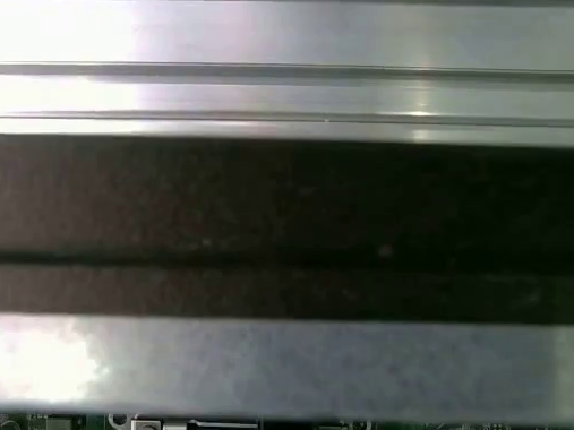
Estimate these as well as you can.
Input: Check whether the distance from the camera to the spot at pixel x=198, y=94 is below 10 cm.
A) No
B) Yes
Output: A)
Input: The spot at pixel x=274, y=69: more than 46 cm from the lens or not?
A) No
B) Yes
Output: A)
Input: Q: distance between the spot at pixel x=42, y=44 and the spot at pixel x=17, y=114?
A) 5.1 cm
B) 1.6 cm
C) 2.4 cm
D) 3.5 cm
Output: D)
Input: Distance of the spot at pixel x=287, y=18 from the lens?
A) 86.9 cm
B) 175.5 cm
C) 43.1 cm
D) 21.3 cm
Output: D)
